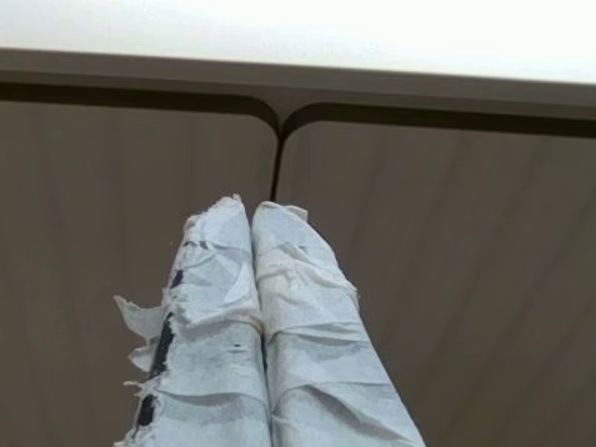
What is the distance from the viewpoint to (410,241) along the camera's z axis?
22.40 inches

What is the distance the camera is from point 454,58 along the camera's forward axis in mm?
469

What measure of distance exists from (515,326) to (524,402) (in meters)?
0.132

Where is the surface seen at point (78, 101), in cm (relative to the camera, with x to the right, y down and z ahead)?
(-12.9, -7.1, 46.6)

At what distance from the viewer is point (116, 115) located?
1.548 ft

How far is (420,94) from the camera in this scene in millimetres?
470

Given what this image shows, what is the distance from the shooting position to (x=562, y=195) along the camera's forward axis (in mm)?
534

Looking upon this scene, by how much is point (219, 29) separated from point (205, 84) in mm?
31

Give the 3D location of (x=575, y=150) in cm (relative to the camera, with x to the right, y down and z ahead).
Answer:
(15.8, -4.1, 50.3)

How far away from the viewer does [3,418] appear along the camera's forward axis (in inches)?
31.28

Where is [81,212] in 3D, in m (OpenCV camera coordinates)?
(-0.148, -0.007, 0.541)

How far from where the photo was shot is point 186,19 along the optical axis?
18.27 inches

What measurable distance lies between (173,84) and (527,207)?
0.784 ft

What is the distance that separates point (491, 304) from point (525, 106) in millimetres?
188

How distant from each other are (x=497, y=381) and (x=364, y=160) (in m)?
0.301

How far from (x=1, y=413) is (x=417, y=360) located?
42.0 cm

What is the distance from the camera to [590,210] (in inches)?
21.44

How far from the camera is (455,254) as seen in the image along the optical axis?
0.579m
